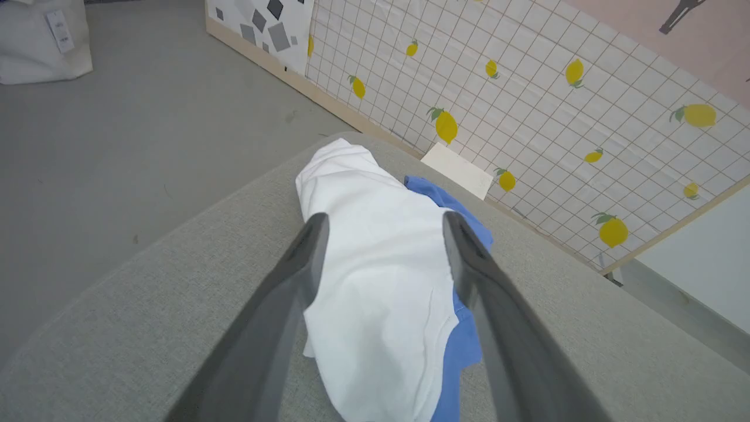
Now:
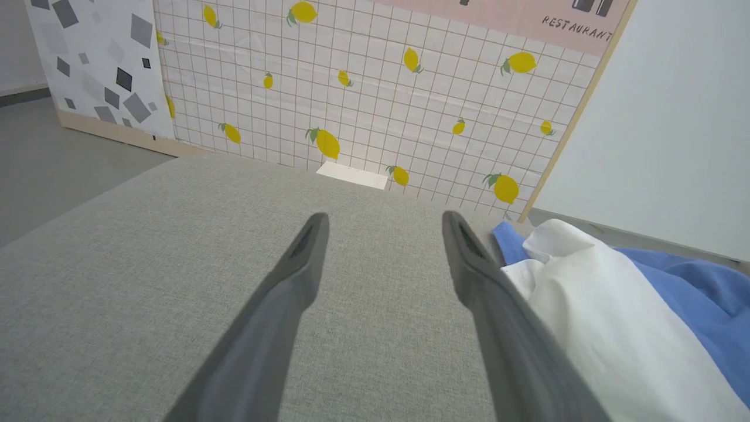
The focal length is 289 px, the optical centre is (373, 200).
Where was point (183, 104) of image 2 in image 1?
[322, 46]
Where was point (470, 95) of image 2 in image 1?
[623, 129]
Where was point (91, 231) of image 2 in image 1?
[299, 210]
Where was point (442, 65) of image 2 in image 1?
[607, 88]
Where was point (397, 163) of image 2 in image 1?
[509, 168]
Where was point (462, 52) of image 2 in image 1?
[636, 82]
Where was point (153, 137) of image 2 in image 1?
[285, 68]
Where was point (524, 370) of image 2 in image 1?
on the gripper
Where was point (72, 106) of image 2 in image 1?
[221, 17]
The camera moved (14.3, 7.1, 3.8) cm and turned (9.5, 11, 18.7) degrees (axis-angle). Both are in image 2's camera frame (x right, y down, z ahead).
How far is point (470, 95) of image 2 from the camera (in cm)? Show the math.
Same point in image 1: (623, 129)
Lens distortion: too large to triangulate
Depth ≈ 81.1 cm
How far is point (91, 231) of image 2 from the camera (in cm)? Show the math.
Same point in image 1: (299, 210)
Lens distortion: too large to triangulate
Depth ≈ 26.9 cm
